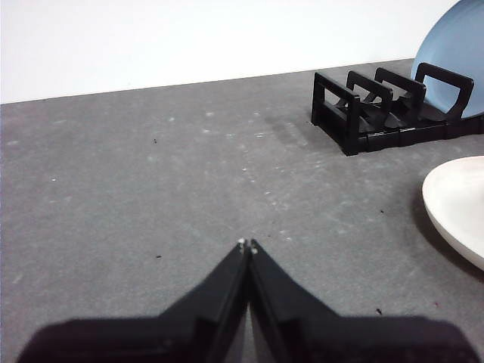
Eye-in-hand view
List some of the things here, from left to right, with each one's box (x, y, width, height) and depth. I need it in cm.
1. black dish rack: [312, 63, 172, 93], 43.7 cm
2. light blue plate: [411, 0, 73, 117], 52.6 cm
3. white plate: [423, 156, 61, 114], 35.7 cm

